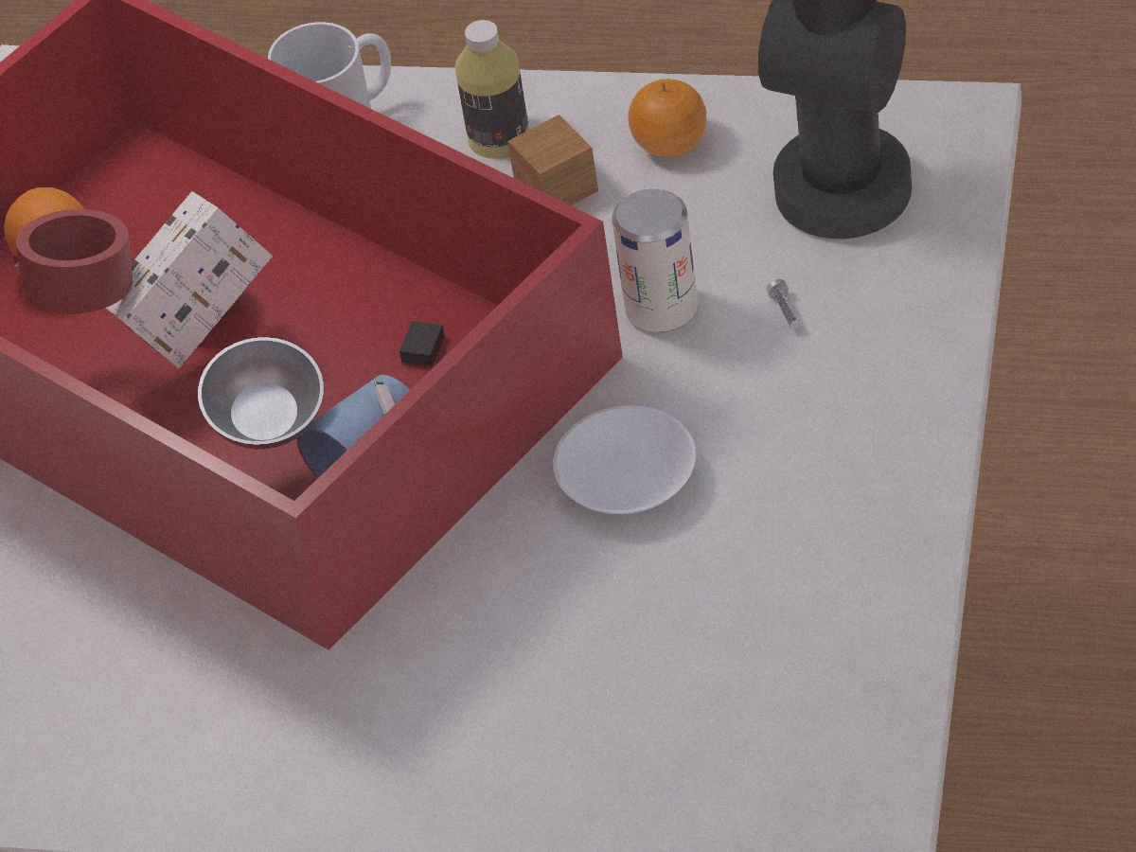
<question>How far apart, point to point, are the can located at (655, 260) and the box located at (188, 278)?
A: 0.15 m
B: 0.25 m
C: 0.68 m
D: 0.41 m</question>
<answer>D: 0.41 m</answer>
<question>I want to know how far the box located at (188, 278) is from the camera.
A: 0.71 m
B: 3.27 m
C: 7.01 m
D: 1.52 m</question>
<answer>B: 3.27 m</answer>
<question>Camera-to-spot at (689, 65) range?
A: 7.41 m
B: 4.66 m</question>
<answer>B: 4.66 m</answer>
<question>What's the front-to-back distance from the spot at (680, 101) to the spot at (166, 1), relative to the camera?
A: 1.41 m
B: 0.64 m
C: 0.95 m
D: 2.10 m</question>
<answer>A: 1.41 m</answer>
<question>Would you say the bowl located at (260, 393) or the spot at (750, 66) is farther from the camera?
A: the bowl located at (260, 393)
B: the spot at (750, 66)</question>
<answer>B: the spot at (750, 66)</answer>
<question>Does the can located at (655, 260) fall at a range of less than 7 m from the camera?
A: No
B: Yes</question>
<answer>B: Yes</answer>
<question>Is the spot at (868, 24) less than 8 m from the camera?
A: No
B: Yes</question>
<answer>B: Yes</answer>
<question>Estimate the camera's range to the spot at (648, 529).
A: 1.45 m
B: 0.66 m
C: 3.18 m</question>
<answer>C: 3.18 m</answer>
